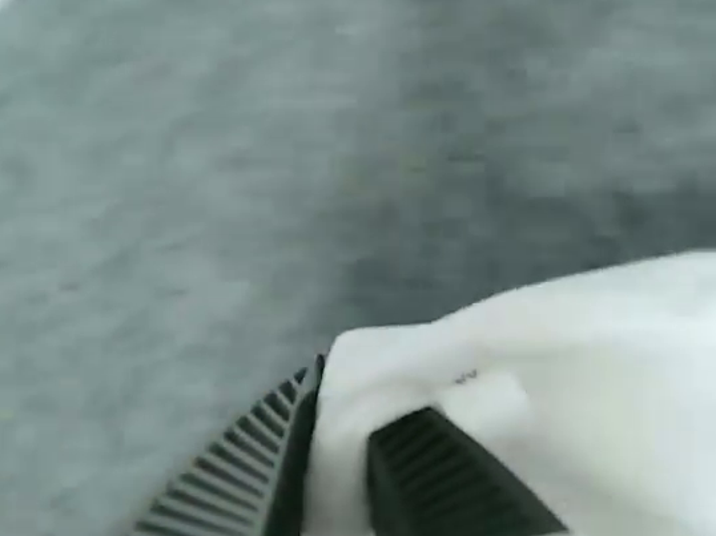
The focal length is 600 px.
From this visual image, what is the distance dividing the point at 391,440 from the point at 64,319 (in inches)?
4.66

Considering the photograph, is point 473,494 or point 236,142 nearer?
point 473,494

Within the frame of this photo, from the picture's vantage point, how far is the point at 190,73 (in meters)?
0.17

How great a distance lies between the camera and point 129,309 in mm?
177

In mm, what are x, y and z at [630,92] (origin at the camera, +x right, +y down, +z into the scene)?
(63, -41, 142)

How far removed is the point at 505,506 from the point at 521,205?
0.269 feet

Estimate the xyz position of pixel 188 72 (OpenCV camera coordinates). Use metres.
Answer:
(-0.047, -0.055, 0.171)

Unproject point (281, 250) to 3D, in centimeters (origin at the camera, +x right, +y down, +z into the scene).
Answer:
(-2.1, -0.5, 16.6)

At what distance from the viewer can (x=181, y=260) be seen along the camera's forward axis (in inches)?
6.81

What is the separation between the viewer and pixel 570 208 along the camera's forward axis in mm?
146

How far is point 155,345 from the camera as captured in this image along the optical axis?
17.5 centimetres

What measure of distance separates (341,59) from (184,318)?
84mm

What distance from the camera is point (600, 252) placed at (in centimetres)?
14.5

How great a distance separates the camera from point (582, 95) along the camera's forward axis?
0.472ft

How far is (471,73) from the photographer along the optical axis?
0.15 m

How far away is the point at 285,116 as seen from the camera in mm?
166

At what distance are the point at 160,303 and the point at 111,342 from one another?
2.0 centimetres

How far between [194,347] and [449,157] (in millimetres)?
88

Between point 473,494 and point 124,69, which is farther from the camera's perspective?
point 124,69

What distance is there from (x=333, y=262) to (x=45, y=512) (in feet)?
0.40

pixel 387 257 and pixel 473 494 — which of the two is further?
pixel 387 257
